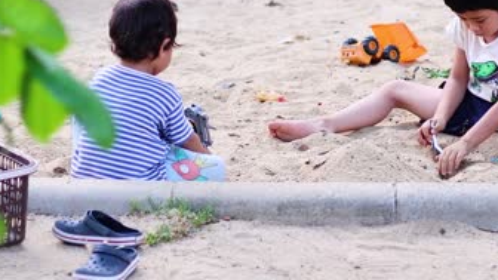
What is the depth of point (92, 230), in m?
6.125
